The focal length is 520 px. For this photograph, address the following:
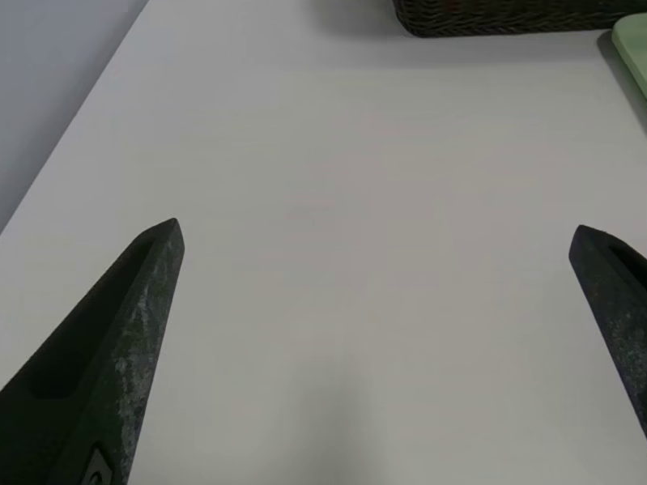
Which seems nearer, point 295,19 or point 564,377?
point 564,377

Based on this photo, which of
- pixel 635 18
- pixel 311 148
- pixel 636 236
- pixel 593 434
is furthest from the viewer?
pixel 635 18

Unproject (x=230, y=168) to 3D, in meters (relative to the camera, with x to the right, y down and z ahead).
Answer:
(-0.062, -0.049, 0.352)

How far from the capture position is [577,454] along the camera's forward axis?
0.696ft

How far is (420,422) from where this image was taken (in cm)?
22.6

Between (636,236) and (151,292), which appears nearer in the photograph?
(151,292)

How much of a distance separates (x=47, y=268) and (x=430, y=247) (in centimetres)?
22.0

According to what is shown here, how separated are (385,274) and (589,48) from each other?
29.6cm

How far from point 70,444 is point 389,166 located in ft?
0.972

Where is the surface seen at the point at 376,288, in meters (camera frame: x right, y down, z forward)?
(0.028, 0.025, 0.277)

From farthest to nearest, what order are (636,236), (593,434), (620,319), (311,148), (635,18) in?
1. (635,18)
2. (311,148)
3. (636,236)
4. (593,434)
5. (620,319)

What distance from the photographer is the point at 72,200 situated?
340mm

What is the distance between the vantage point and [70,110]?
0.425 m

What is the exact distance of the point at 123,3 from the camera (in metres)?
0.510

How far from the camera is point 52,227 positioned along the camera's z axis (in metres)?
0.324

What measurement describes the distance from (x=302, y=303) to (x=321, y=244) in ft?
0.140

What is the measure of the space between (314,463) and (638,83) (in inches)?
13.88

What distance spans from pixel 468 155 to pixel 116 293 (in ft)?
0.961

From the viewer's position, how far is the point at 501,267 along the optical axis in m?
0.281

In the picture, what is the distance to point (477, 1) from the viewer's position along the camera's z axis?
1.399 feet

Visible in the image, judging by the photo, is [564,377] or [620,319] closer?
[620,319]

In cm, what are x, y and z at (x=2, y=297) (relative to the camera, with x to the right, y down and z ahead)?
(-17.7, 3.0, 28.9)

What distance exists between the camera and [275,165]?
350 millimetres
